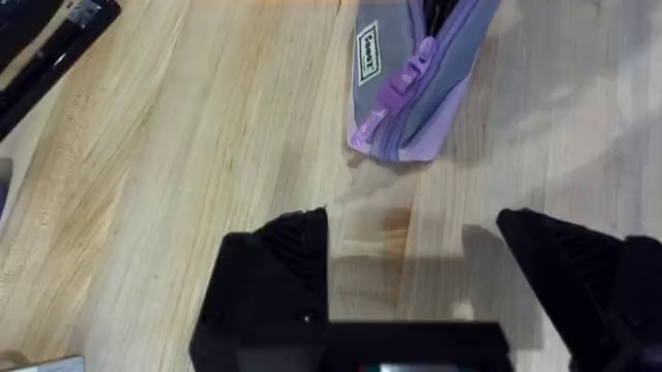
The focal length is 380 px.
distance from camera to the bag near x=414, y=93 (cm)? 21.8
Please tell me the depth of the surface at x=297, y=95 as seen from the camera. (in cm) 31.2
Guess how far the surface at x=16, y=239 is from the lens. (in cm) 30.2
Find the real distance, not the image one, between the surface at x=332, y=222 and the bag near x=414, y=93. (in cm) 11.3
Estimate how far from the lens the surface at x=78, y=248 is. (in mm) 295
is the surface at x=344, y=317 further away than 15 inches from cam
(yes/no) no
